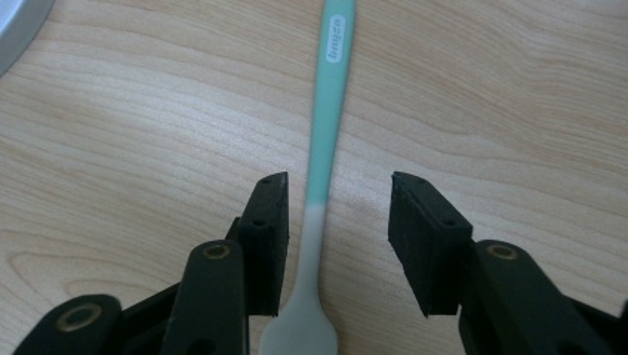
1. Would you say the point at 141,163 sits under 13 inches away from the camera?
yep
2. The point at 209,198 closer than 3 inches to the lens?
nope
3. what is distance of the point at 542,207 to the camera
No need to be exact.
6 inches
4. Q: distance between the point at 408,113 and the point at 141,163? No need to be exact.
5 inches
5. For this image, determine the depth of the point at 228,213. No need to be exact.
6 inches
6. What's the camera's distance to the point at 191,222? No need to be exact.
6 inches
